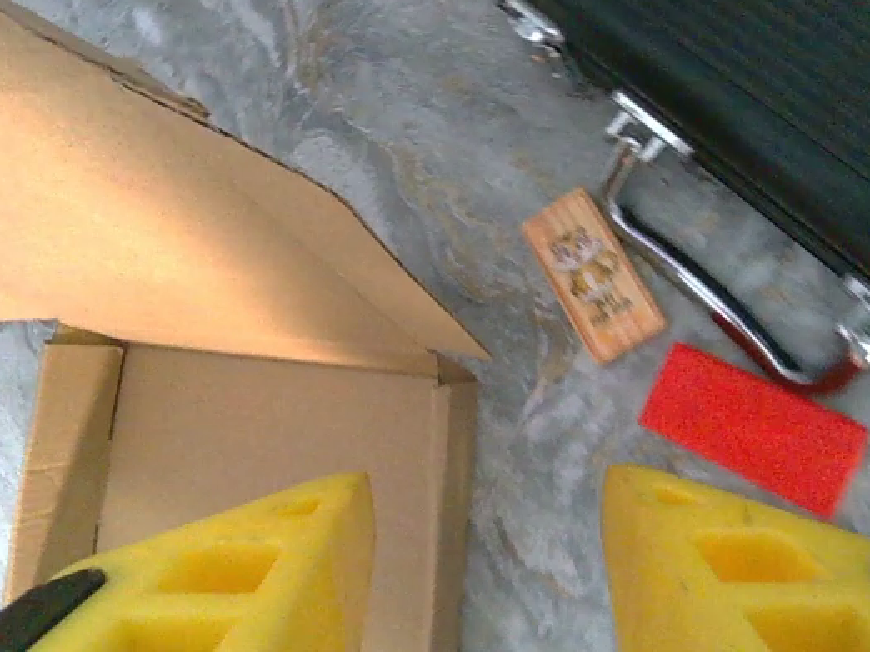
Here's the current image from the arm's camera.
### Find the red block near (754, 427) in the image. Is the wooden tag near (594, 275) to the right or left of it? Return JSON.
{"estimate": "left"}

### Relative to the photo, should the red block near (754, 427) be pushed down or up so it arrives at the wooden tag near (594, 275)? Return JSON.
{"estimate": "up"}

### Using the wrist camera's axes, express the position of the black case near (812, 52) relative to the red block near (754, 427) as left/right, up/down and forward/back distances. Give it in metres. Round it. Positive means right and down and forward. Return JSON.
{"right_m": 0.01, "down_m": -0.10, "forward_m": -0.02}

